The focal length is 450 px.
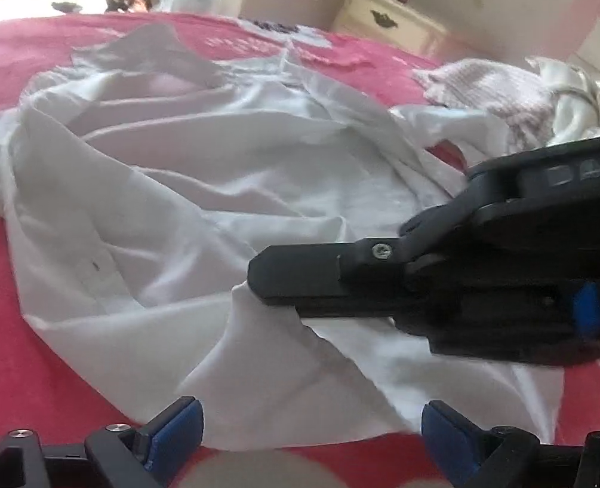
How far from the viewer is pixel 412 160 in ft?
1.531

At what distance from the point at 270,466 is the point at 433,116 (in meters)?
0.523

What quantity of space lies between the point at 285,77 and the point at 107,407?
1.546 feet

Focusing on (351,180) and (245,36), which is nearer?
(351,180)

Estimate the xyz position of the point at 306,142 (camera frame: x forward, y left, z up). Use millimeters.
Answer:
(437, -6, 102)

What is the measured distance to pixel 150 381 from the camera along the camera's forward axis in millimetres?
201

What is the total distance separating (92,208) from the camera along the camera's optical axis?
0.268 metres

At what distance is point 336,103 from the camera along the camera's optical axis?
0.474m

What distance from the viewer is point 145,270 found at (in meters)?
0.253

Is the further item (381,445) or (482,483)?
(381,445)

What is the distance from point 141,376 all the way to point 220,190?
0.542ft

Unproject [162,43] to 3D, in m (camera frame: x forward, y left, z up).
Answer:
(0.465, 0.158, 0.236)

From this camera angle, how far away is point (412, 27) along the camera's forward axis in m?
1.380

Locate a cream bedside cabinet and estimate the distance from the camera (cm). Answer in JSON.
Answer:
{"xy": [391, 25], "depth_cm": 144.5}

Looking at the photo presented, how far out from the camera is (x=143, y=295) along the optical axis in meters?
0.242

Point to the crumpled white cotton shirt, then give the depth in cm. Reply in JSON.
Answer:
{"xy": [215, 195], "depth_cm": 32.3}

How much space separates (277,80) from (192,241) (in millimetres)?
331

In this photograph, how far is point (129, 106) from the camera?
372 mm

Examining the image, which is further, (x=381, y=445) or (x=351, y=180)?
(x=351, y=180)
